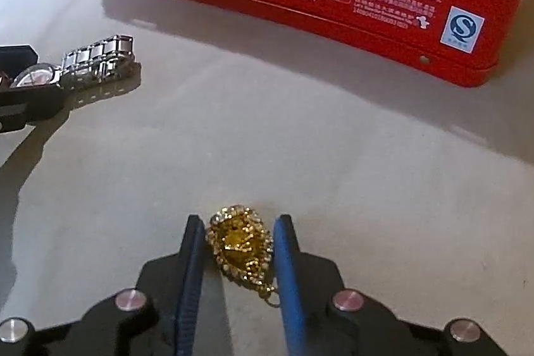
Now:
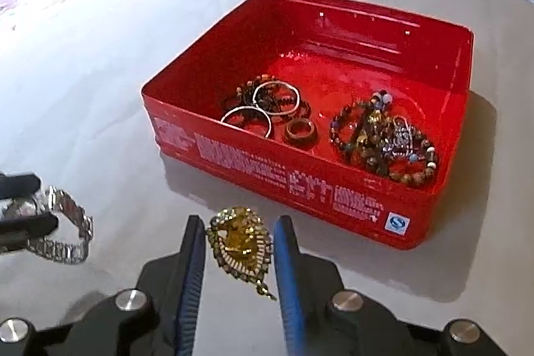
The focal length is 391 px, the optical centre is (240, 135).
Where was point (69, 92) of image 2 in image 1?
out of view
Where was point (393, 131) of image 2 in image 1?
out of view
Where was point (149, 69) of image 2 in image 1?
out of view
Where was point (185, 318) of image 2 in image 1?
on the gripper
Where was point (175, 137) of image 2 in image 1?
out of view
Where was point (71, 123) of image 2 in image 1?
out of view
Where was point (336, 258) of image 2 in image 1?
[364, 92]
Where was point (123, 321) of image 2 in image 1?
on the gripper
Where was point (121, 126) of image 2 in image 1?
out of view
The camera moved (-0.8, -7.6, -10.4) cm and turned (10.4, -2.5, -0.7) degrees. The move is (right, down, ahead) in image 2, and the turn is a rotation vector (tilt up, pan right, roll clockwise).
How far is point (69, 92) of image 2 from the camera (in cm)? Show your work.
Same point in image 1: out of view, so can't triangulate
Depth by eye ≈ 44.8 cm
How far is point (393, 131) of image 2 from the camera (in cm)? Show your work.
Same point in image 1: out of view, so can't triangulate
Depth by eye ≈ 32.6 cm
